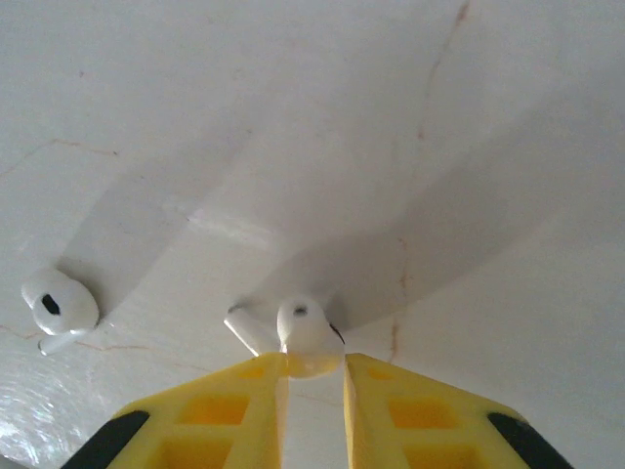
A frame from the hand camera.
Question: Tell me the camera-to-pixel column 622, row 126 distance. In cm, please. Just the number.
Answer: 7.2

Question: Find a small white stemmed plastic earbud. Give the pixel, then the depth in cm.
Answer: column 304, row 327, 9.2 centimeters

